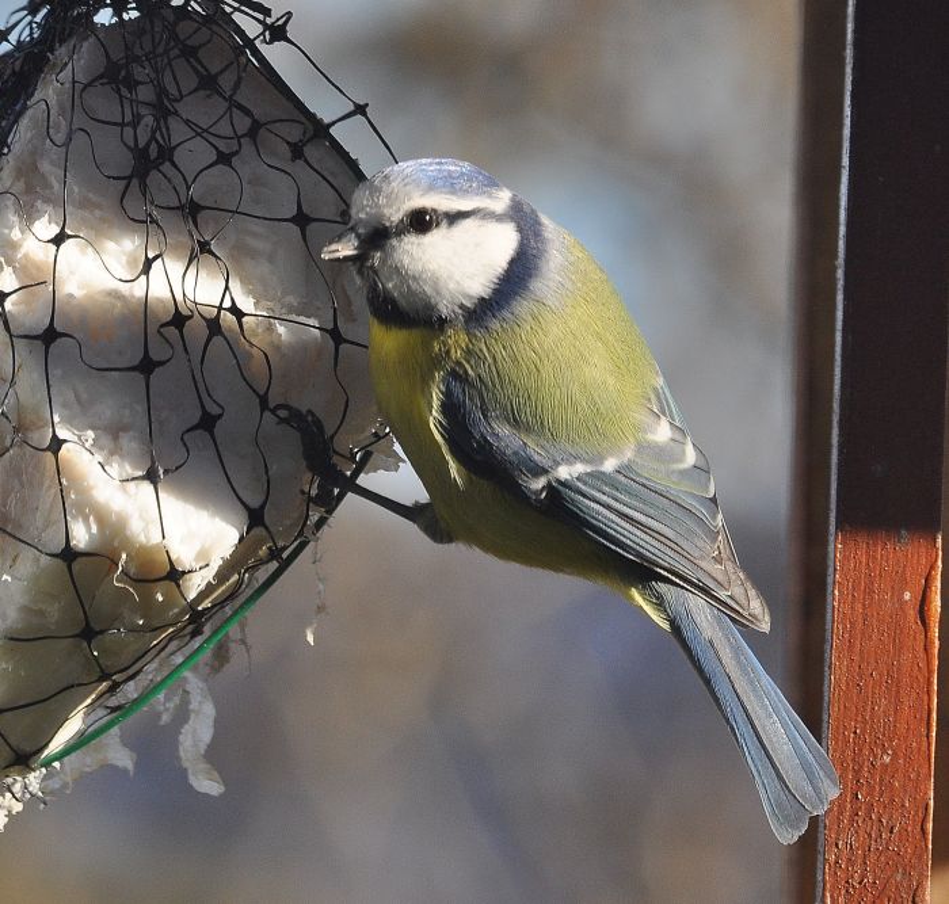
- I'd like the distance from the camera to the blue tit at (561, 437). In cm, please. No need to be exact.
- roughly 26 cm
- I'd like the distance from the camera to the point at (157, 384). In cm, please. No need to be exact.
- roughly 24 cm
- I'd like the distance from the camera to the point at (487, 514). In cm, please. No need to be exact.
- roughly 27 cm
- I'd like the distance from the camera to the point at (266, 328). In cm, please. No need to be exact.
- roughly 25 cm
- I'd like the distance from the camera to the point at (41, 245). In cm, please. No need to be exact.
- roughly 24 cm
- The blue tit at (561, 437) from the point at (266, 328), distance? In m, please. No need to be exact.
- roughly 0.05 m
